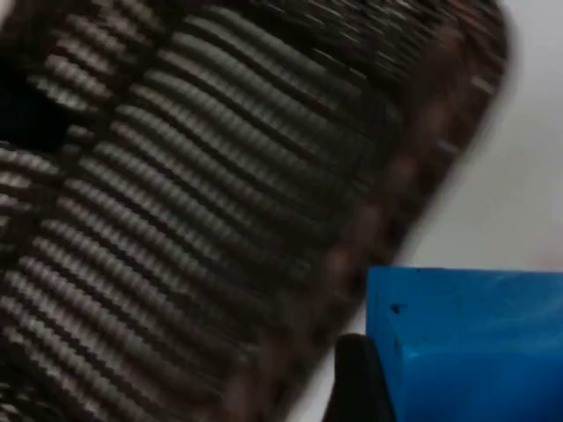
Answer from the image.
Which has more distance from the camera: the point at (201, 338) or the point at (91, 133)?
The point at (91, 133)
Straight-line distance, the point at (196, 239) to the basket located at (202, 176)? Round it.
Around 5 cm
Is the point at (292, 268) at less than 90 cm from the camera?
Yes
